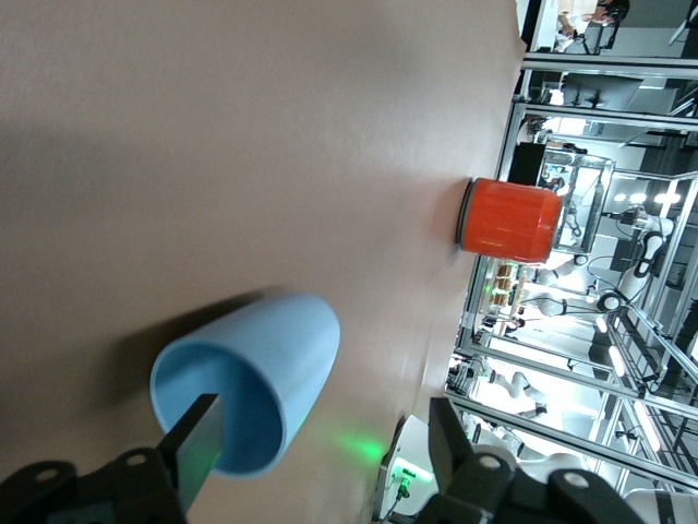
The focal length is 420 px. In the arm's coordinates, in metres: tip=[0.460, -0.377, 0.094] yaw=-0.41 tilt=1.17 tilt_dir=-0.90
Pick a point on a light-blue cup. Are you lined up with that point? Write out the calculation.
Light-blue cup: at (267, 354)
Going straight down, the gripper lands at: (134, 349)
Offset right in the picture ≈ 0.029 m
Offset up in the picture ≈ -0.004 m
Picture right, in the arm's axes = (cos(yaw), sin(yaw)) = (cos(-0.41), sin(-0.41)) = (0.917, -0.399)
Picture up, in the arm's axes = (-sin(yaw), cos(yaw)) = (0.399, 0.917)
Move = offset right × picture right + offset up × picture up = 0.029 × (0.917, -0.399) + (-0.004) × (0.399, 0.917) = (0.025, -0.015) m
Goal = tip + move = (0.460, -0.377) + (0.025, -0.015) = (0.485, -0.392) m
Distance to move = √(0.025² + (-0.015)²) = 0.029 m
Lined up (within 0.02 m)? 0.029 ≥ 0.02, so no
